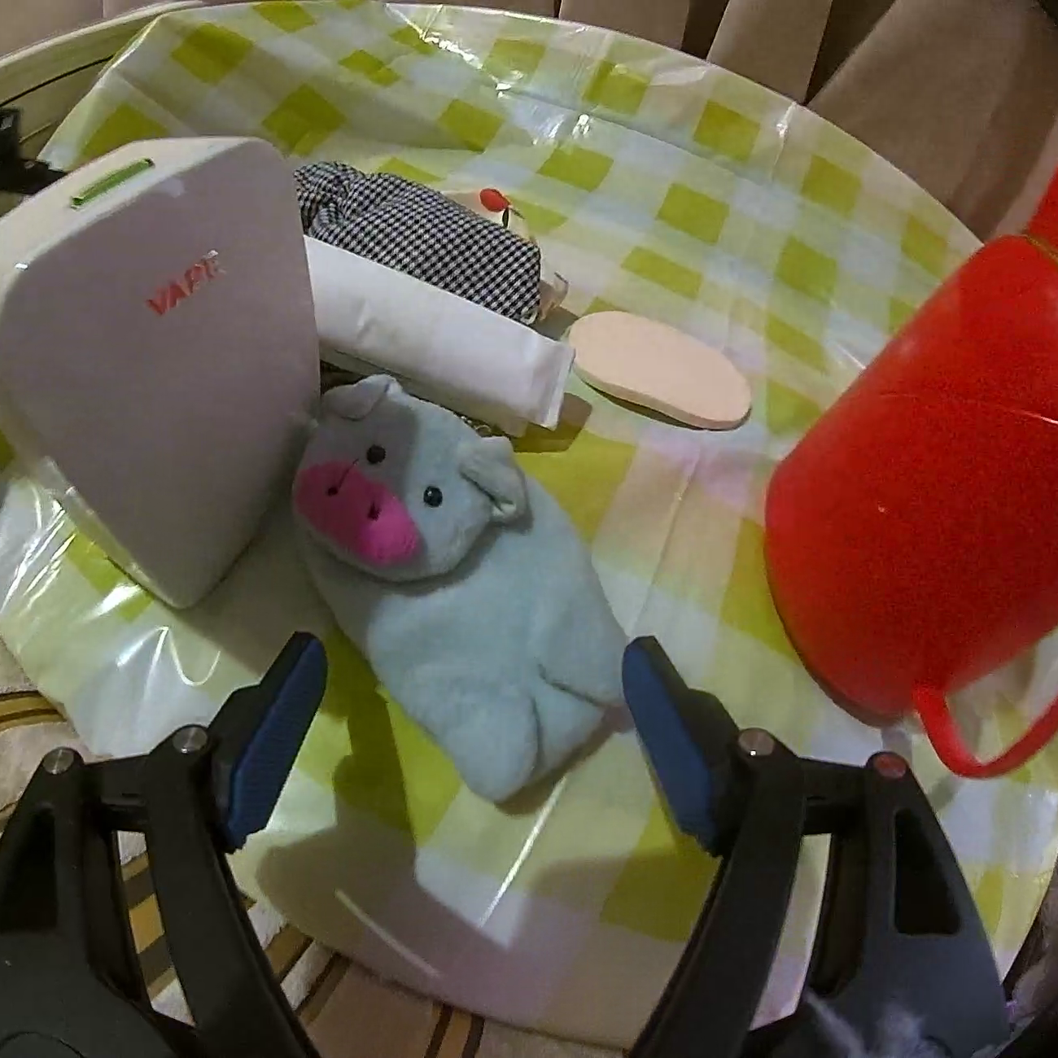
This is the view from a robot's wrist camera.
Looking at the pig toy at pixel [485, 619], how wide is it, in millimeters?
The pig toy at pixel [485, 619]: about 72 millimeters.
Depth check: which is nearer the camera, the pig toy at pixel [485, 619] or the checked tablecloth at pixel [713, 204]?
The pig toy is closer.
